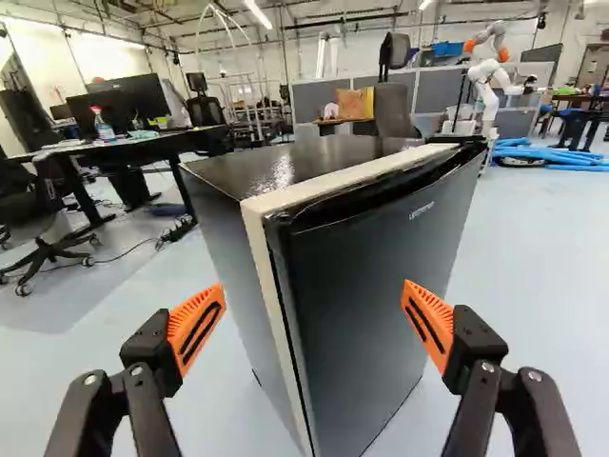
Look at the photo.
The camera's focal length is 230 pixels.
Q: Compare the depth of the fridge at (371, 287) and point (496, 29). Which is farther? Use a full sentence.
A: Between point (496, 29) and the fridge at (371, 287), the one that lies farther from the camera is point (496, 29).
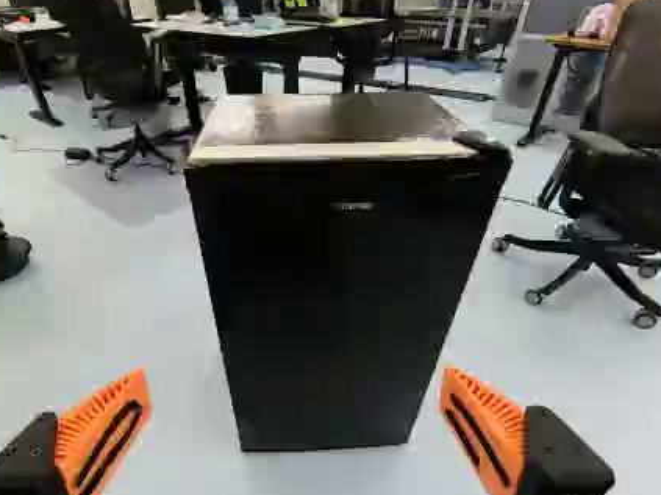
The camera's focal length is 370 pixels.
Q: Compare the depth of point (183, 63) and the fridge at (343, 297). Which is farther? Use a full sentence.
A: Between the fridge at (343, 297) and point (183, 63), the one that lies farther from the camera is point (183, 63).
